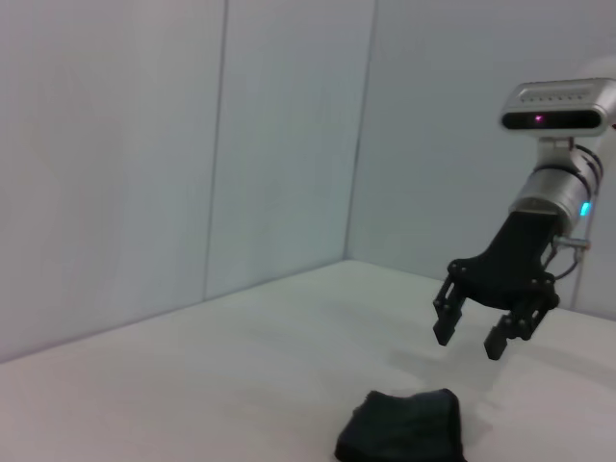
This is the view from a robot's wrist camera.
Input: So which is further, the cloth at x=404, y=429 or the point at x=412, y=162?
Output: The point at x=412, y=162
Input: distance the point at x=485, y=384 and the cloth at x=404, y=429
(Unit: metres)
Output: About 0.169 m
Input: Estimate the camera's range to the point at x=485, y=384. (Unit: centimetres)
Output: About 60.4 cm
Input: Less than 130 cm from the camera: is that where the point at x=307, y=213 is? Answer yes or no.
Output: Yes
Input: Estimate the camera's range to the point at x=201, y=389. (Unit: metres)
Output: About 0.529 m
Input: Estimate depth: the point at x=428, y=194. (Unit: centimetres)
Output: About 100.9 cm
